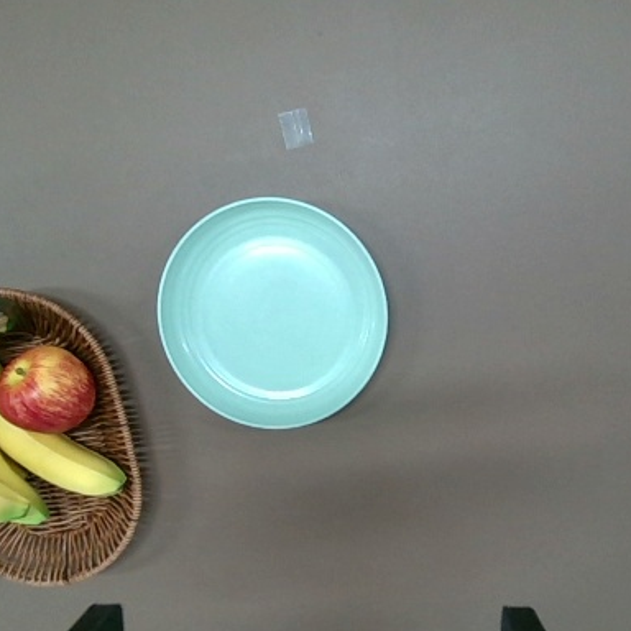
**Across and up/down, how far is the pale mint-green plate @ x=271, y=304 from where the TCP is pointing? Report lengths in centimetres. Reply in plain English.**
It needs 6.3 cm left and 9.2 cm up.

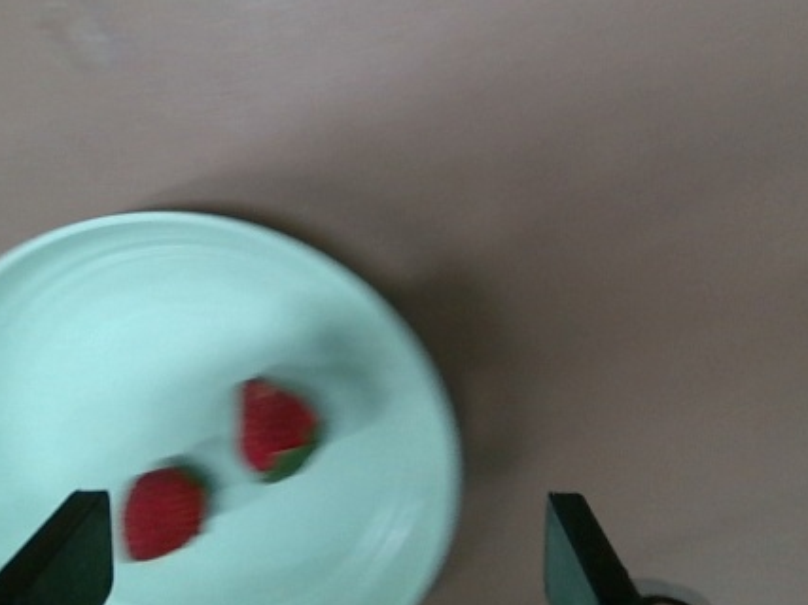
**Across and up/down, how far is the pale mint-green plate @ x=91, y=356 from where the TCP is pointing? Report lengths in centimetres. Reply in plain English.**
It needs 9.6 cm left and 0.6 cm up.

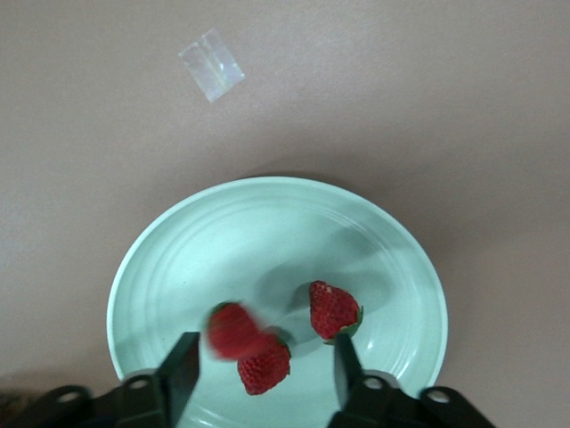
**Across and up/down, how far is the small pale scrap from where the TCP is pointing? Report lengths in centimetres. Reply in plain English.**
It needs 3.0 cm left and 14.1 cm up.

